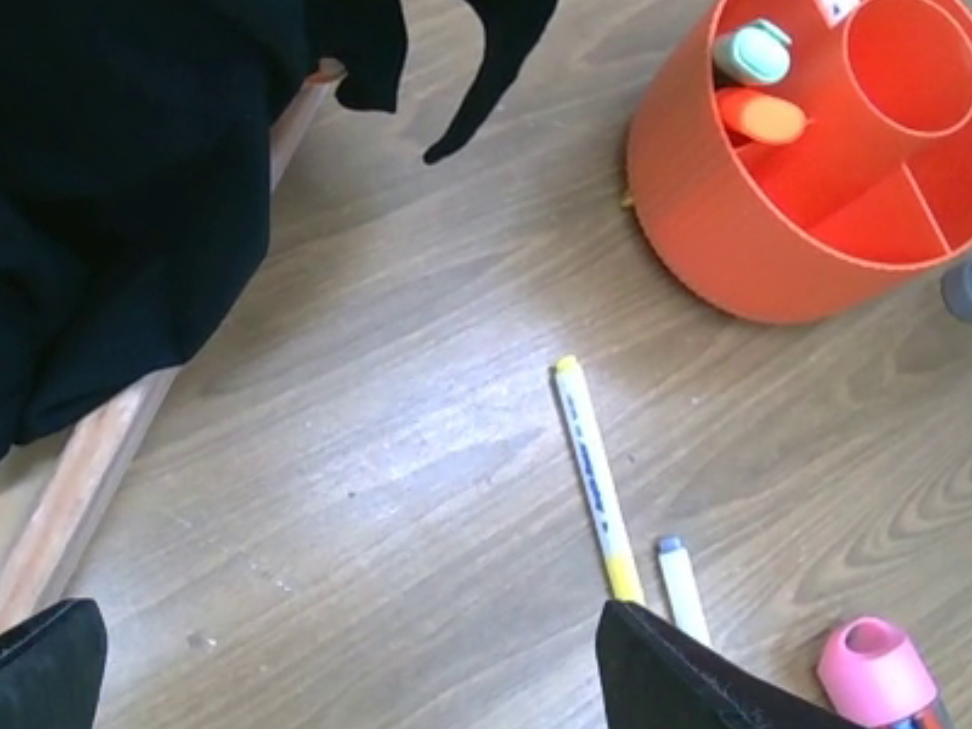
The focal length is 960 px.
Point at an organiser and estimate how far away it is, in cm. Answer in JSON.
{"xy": [795, 234], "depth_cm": 37.2}
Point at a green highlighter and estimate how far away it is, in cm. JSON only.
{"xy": [752, 54], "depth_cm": 34.4}
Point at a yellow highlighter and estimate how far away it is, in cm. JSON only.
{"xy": [572, 392], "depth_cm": 43.3}
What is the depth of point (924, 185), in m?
0.421
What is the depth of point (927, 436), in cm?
48.4
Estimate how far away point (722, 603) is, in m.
0.442
